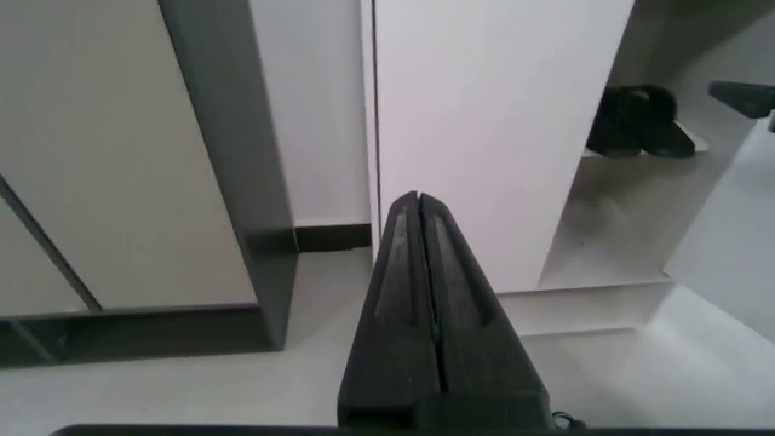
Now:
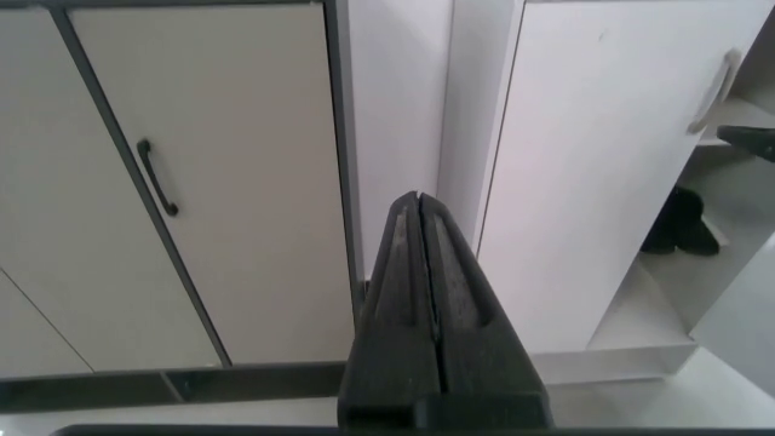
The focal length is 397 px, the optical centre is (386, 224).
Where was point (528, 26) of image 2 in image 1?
out of view
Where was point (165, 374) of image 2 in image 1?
[20, 326]
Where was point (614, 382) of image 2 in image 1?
[578, 334]
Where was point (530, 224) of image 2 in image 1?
[440, 96]
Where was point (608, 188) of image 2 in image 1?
[537, 35]
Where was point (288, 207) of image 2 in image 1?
[101, 64]
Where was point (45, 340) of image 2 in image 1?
out of view
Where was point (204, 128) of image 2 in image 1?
out of view
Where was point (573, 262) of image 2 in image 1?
[505, 157]
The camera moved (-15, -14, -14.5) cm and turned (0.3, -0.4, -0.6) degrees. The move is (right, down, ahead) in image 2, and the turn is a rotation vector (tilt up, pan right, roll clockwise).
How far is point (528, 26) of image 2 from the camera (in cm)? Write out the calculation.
Match in image 1: out of view, so can't triangulate
Depth by eye ≈ 41.7 cm
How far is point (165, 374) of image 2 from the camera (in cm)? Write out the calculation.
Match in image 1: (20, 326)
Lens distortion: small
With the camera's turn undone = (20, 326) rotated by (-0.3, 0.4, 0.6) degrees = (24, 324)
Parallax in x = 24 - 165 = -141 px
Pixels from centre = 24 - 386 = -362 px
Depth = (focal length * move right - pixels from centre * move ahead) / parallax = (397 * (-15) - (-362) * (-14.5)) / (-141) = (-5955 - 5249) / (-141) = -11204 / (-141) = 79.5 cm
